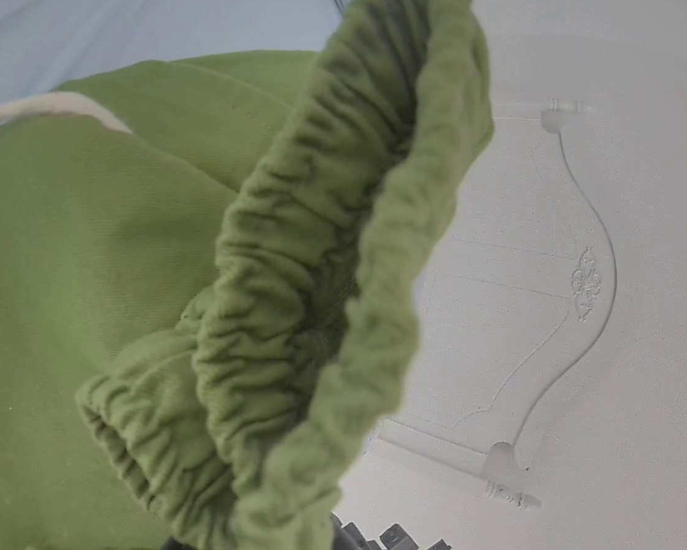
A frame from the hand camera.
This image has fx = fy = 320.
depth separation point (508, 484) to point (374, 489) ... 13.8 cm
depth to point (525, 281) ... 105.3 cm
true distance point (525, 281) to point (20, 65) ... 124.2 cm
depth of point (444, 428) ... 101.2 cm
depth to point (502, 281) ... 108.1 cm
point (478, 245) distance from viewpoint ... 114.5 cm
